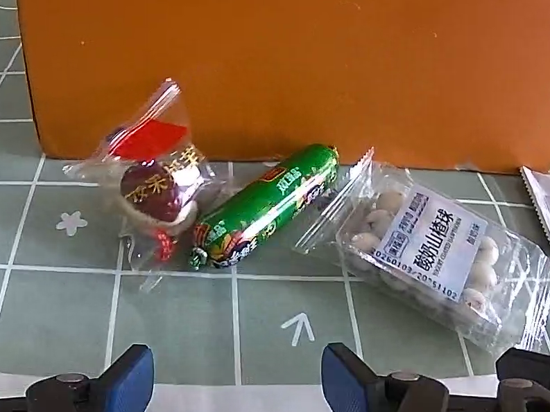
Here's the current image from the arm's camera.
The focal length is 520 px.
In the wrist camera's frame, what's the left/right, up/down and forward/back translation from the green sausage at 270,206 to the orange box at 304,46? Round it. 1 inch to the right / 3 inches up / 0 inches back
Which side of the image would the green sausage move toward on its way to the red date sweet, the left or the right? left
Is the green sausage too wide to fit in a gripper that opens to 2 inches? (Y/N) N
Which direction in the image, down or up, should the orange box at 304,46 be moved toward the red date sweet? down
